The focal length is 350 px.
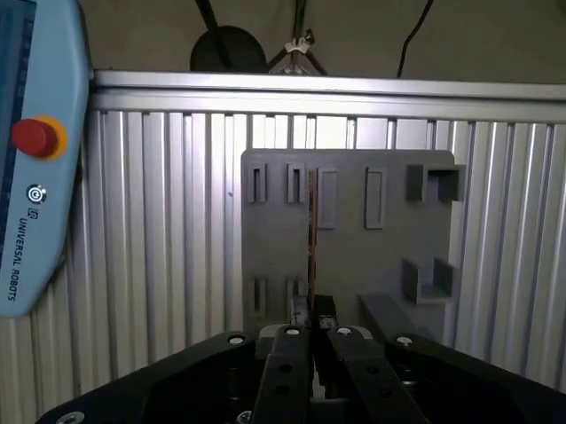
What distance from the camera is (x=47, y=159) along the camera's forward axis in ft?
0.98

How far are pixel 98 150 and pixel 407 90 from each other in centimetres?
30.2

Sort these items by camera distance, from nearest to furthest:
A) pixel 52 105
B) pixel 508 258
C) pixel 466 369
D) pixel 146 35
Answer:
1. pixel 466 369
2. pixel 52 105
3. pixel 508 258
4. pixel 146 35

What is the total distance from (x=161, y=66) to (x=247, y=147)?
0.90m

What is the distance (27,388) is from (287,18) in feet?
3.61

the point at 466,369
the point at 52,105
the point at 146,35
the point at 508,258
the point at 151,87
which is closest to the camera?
the point at 466,369

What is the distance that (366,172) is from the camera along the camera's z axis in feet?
1.08

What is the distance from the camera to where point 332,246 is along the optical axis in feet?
1.13

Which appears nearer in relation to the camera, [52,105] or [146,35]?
[52,105]

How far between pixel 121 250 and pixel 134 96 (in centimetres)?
15.1

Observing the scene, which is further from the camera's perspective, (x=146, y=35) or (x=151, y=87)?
(x=146, y=35)

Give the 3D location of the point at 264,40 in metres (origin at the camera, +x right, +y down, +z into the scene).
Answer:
(-0.056, -0.531, 1.085)

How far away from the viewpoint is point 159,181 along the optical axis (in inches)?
13.45

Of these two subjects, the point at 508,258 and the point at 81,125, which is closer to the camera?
the point at 81,125

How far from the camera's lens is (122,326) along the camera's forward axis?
35.6cm

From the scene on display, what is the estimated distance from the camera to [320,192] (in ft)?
1.08

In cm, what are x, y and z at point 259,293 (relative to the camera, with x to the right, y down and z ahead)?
(-2.2, 7.7, 33.4)

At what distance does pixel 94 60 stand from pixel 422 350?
125.4cm

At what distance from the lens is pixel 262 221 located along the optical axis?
1.114 ft

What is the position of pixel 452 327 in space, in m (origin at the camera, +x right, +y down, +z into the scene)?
(0.178, 0.121, 0.363)

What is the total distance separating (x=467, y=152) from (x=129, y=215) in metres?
0.34

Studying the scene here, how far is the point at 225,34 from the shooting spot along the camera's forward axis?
3.432 feet

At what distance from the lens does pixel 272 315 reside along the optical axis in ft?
1.15
